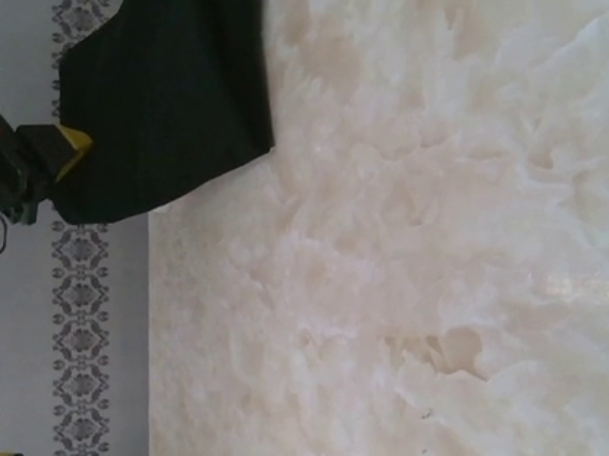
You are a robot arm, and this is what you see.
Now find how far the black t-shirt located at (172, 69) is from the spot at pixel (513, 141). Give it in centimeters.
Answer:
The distance is about 32.4 centimeters.
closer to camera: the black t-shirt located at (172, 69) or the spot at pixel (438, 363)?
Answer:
The spot at pixel (438, 363) is closer.
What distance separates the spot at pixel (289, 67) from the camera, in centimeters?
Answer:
45.6 centimeters.
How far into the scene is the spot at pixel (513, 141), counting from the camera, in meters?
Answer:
0.279 meters or so.
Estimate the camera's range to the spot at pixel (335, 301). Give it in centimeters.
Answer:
Depth: 39.7 centimeters.
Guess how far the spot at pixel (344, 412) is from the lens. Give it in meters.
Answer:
It's roughly 0.386 meters from the lens.
